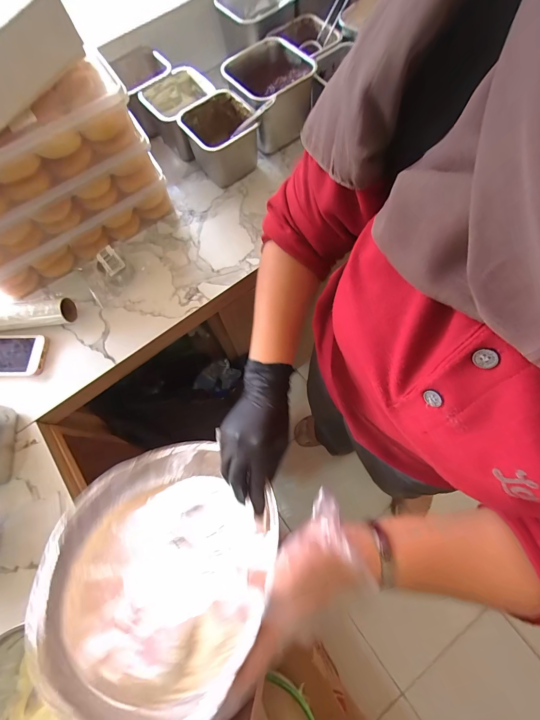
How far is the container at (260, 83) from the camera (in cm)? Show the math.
Endpoints: (251, 45), (297, 138)
Actual size ≈ 19.4 cm
Apparent size = √((297 − 251)² + (138 − 45)²) = 104 px
Focal length ≈ 310 px
Distance from the camera = focal length × actual size ÷ apparent size = 310 × 19.4 ÷ 104 = 57.8 cm
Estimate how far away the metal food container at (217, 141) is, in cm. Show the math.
Endpoints: (201, 101), (247, 175)
Actual size ≈ 16.4 cm
Apparent size = √((247 − 201)² + (175 − 101)²) = 87 px
Distance from the camera = focal length × actual size ÷ apparent size = 310 × 16.4 ÷ 87 = 58.4 cm
